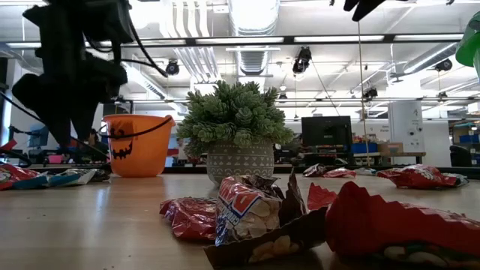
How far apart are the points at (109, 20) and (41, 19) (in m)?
0.099
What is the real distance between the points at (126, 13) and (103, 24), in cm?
4.3
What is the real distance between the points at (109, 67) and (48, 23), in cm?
12.5
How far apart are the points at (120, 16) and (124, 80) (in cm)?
9.8
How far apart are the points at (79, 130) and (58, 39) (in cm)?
13.5
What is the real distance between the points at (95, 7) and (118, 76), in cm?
11.2
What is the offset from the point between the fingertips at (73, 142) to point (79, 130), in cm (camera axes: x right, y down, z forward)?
1.9, -1.6, -1.5
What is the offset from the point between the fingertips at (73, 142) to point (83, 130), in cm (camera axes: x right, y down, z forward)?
2.1, -1.8, -1.0
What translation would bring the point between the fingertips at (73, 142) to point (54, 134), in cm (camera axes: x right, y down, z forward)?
-2.9, -1.1, 0.0
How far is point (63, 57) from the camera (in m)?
0.352
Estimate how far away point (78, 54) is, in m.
0.368
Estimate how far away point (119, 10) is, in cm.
36.3
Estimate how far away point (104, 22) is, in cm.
36.2
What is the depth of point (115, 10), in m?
0.357
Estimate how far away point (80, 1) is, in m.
0.365
